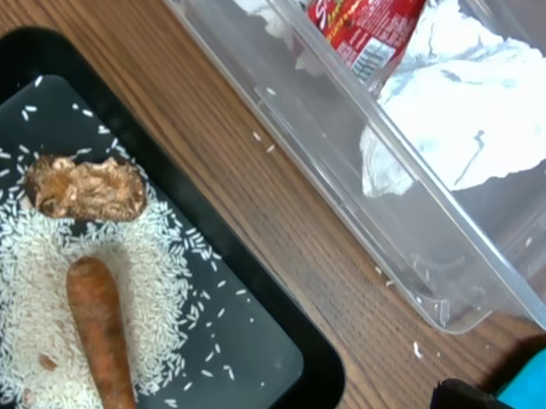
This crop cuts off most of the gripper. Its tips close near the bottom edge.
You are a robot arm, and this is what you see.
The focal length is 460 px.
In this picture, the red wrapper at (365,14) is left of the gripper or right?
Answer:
right
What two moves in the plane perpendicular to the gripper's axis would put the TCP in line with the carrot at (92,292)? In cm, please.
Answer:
left: 7, down: 6
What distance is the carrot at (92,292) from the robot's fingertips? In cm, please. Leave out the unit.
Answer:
16
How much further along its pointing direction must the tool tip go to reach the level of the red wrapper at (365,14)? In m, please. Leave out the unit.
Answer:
0.24
